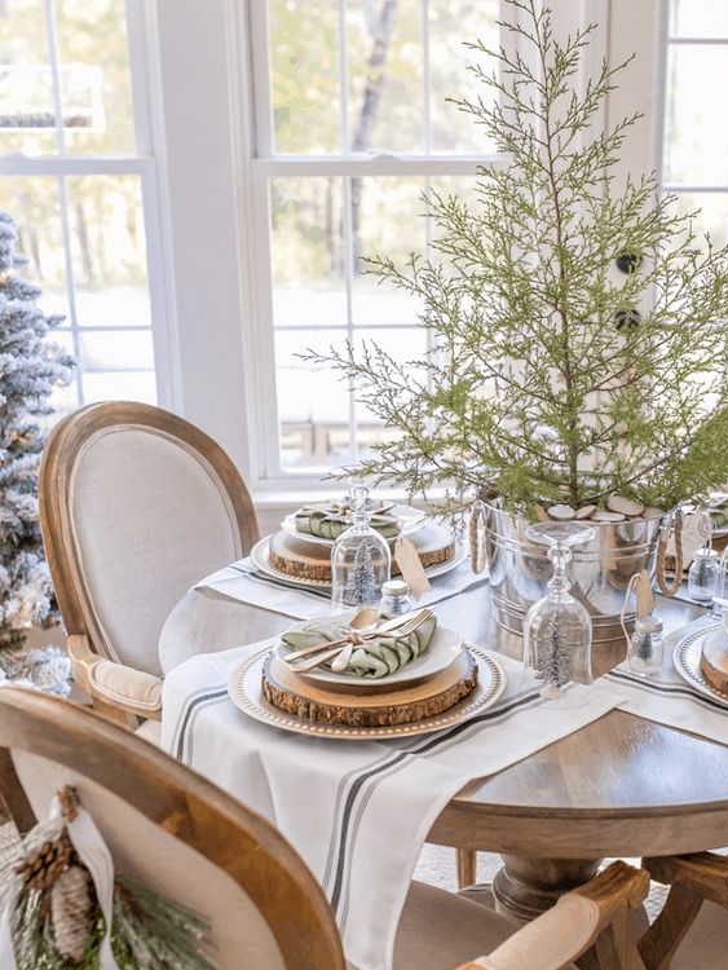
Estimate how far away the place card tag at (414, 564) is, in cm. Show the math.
Edges: (398, 536), (422, 597)
Real size ≈ 9.9 cm
Apparent size = √((422 - 398)² + (597 - 536)²) = 66 px
Focal length ≈ 1260 px
Distance from the camera = focal length · real size / apparent size = 1260 · 9.9 / 66 = 189.0 cm
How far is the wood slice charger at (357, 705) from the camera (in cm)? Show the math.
Edges: (262, 692), (475, 689)
Real size ≈ 25.1 cm
Apparent size = √((475 - 262)² + (692 - 689)²) = 213 px
Distance from the camera = focal length · real size / apparent size = 1260 · 25.1 / 213 = 148.5 cm
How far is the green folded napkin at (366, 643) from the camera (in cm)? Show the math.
Edges: (279, 652), (434, 635)
Real size ≈ 19.2 cm
Apparent size = √((434 - 279)² + (652 - 635)²) = 156 px
Distance from the camera = focal length · real size / apparent size = 1260 · 19.2 / 156 = 155.1 cm
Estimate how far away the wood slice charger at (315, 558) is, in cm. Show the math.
Edges: (261, 555), (457, 551)
Real size ≈ 32.1 cm
Apparent size = √((457 - 261)² + (555 - 551)²) = 196 px
Distance from the camera = focal length · real size / apparent size = 1260 · 32.1 / 196 = 206.4 cm
